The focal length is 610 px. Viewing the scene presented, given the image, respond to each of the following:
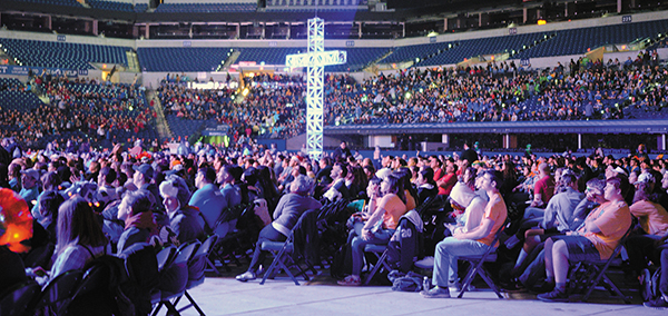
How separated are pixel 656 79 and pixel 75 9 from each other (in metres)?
40.0

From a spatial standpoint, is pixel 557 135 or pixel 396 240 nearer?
pixel 396 240

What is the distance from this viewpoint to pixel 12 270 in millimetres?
3340

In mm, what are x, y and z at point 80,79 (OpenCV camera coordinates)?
(-17258, -5348, 41438)

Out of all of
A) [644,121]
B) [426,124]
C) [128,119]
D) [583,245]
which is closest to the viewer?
[583,245]

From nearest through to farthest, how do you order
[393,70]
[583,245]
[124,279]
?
[124,279], [583,245], [393,70]

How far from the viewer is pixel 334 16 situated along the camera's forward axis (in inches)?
1909

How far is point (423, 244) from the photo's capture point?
6883mm

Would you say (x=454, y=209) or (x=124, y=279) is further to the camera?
(x=454, y=209)

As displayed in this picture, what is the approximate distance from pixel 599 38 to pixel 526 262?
114ft

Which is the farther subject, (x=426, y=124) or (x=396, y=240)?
(x=426, y=124)

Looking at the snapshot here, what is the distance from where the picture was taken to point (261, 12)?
49219 millimetres

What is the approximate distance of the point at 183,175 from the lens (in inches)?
398

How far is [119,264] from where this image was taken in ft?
12.0

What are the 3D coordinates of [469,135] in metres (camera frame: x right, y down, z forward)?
(6.34, -1.07, 28.48)

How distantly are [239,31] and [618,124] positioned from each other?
34.6m

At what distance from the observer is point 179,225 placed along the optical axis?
5953 mm

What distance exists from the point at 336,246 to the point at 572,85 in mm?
22017

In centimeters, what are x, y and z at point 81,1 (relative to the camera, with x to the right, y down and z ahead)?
(-1992, -1235, 4803)

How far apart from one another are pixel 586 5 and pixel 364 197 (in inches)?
1525

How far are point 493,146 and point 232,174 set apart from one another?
2164cm

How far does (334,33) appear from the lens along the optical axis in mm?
49125

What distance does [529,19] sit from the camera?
4375cm
